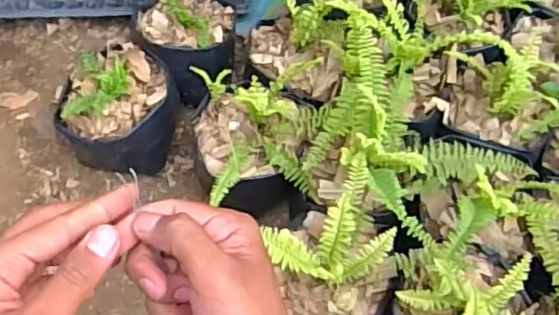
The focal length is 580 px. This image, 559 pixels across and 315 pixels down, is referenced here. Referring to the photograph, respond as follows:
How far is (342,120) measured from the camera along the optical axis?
70.4 cm

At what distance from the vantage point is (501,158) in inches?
26.55

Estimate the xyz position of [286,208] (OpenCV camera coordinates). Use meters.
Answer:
(0.008, 0.071, 0.808)

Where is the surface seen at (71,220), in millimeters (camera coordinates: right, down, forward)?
(-112, 34, 303)

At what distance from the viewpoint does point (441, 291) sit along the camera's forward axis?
1.803 feet

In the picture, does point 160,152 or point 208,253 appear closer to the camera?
point 208,253

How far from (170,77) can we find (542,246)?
0.515 meters

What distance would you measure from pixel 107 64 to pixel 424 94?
437mm

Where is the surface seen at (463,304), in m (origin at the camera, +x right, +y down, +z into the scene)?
(0.179, 0.143, 0.575)

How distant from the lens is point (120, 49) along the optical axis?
0.814 m

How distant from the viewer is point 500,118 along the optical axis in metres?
0.771

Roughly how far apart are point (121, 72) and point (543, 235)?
56.4 cm

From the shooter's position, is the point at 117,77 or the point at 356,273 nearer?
the point at 356,273

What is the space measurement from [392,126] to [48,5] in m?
0.655

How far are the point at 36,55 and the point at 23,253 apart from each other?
77.6 centimetres

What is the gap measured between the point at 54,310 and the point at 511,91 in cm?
62.7

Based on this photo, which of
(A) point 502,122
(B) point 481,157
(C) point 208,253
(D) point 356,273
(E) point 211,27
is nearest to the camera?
(C) point 208,253

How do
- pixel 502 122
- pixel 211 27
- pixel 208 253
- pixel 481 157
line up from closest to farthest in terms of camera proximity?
pixel 208 253
pixel 481 157
pixel 502 122
pixel 211 27

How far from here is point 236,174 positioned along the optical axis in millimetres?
693

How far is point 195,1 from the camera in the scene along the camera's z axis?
35.74 inches

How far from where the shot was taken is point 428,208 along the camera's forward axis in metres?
0.695

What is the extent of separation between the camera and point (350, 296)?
0.606 m
